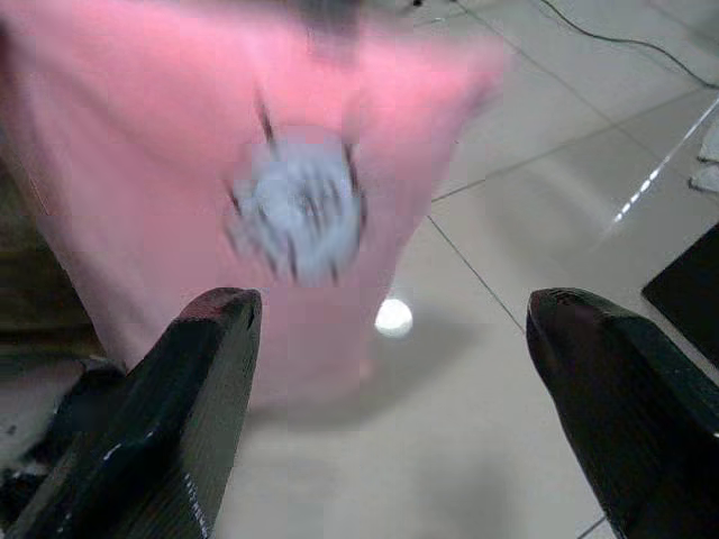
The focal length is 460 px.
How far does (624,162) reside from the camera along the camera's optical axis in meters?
0.948

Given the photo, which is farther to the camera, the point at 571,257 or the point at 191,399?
the point at 571,257

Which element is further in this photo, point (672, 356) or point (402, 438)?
point (402, 438)

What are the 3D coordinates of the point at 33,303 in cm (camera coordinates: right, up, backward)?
(-29.7, -3.6, -42.2)

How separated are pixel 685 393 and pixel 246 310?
0.072m

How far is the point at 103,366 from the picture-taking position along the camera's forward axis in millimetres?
402

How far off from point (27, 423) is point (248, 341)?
1.148 ft

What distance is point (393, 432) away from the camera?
0.627 meters

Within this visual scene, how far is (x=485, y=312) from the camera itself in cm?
74.7

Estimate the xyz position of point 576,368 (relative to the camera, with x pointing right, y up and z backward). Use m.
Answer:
(0.040, -0.019, -0.082)

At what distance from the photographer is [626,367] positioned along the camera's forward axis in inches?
2.71

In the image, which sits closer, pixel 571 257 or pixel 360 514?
pixel 360 514

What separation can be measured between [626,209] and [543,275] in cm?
25.0

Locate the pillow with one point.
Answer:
(248,181)

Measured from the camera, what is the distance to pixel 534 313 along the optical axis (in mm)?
101

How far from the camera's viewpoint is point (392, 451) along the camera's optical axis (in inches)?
24.15

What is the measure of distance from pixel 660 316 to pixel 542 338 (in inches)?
32.57

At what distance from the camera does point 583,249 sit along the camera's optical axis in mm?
829
